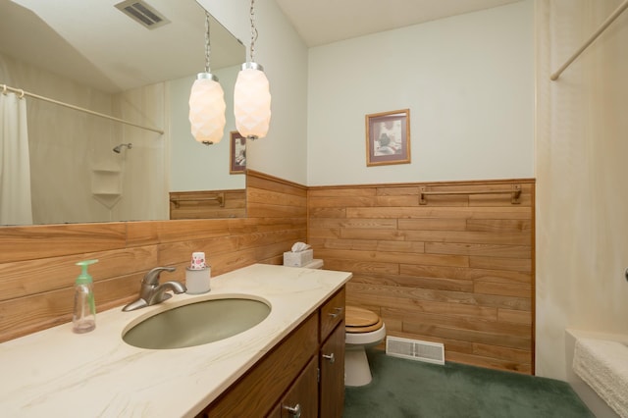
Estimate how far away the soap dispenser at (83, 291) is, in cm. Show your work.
Opposite edges: (86, 259), (83, 333)
Physical span ~ 19.0 cm
Span in pixels = sqrt((86 - 83)**2 + (333 - 259)**2) = 74 px
Focal length ~ 270 px
Distance from the camera = focal length * physical span / span in pixels = 270 * 19.0 / 74 = 69.3 cm
